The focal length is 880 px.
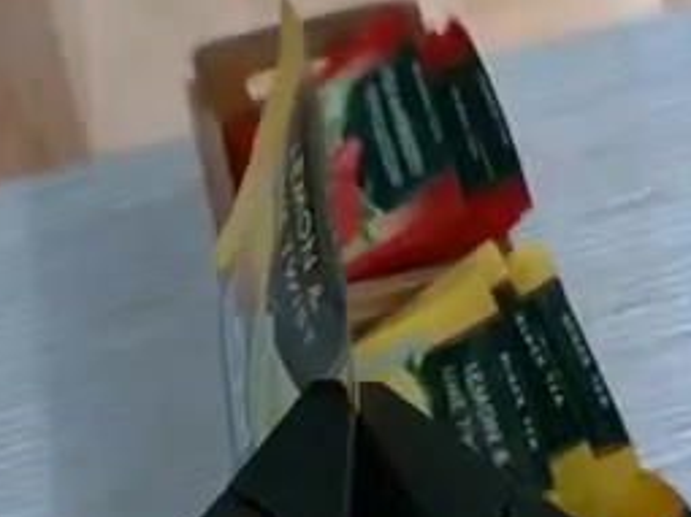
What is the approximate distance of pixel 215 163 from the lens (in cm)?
26.5

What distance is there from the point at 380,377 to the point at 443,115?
0.239 feet

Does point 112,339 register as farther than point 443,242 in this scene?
Yes

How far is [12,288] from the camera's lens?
29.4 centimetres

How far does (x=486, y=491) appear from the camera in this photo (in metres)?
0.075

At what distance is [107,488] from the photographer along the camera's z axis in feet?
0.857

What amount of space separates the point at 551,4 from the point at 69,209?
0.654 ft

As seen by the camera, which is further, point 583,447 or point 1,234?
point 1,234

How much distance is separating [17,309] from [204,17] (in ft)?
0.460

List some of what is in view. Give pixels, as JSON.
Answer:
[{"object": "yellow tea packet", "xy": [280, 236]}]

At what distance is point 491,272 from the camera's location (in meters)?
0.222

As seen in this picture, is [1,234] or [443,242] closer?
[443,242]

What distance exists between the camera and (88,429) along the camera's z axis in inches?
10.63

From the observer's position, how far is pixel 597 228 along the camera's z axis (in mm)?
300

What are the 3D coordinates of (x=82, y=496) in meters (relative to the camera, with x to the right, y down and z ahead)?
(-0.080, 0.072, 0.260)

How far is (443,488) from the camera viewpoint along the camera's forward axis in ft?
0.248

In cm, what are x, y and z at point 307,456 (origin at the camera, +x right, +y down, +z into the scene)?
(-0.4, 1.9, 8.2)

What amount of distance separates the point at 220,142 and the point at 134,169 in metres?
0.066
